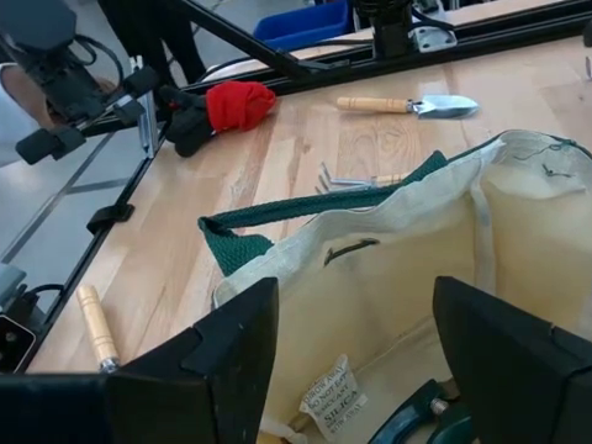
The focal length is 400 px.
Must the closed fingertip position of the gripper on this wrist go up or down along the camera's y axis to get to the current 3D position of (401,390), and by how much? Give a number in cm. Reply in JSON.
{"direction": "down", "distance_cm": 8.9}

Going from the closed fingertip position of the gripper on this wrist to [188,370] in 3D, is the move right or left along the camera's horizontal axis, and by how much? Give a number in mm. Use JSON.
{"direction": "left", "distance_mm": 32}

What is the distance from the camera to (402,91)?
0.522 metres

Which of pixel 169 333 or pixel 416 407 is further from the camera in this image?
pixel 169 333

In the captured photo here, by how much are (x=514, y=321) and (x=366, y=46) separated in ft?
1.996

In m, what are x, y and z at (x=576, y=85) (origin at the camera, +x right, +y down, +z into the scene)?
(0.313, -0.152, 0.426)

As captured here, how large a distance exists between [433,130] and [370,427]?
1.074 ft

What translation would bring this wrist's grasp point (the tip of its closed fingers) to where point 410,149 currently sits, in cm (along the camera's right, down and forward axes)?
(11.0, -9.8, 32.5)

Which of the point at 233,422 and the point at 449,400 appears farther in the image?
the point at 449,400

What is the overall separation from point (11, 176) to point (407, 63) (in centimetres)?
309.9

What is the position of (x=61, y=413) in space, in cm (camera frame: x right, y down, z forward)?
(-2.1, 1.7, 3.6)

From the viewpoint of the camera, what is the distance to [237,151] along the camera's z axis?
538 millimetres

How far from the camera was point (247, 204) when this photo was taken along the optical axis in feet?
1.469

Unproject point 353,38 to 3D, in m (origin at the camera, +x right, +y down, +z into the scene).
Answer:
(0.097, -0.307, 0.664)

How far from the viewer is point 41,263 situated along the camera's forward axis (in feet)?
6.446

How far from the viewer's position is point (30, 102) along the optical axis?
44.7 cm

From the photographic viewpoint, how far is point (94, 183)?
7.876ft

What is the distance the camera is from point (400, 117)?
0.481m

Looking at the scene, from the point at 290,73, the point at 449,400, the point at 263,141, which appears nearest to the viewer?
the point at 449,400

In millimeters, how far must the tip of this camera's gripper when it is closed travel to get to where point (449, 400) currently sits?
178

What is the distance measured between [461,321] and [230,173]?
44.2 cm

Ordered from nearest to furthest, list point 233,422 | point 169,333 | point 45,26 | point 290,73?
point 233,422 → point 169,333 → point 45,26 → point 290,73

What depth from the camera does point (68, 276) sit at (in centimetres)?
45.3

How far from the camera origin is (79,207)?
224.3cm

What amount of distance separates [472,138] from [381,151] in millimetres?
97

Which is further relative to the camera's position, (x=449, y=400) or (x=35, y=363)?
(x=35, y=363)

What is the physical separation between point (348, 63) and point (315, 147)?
0.596 feet
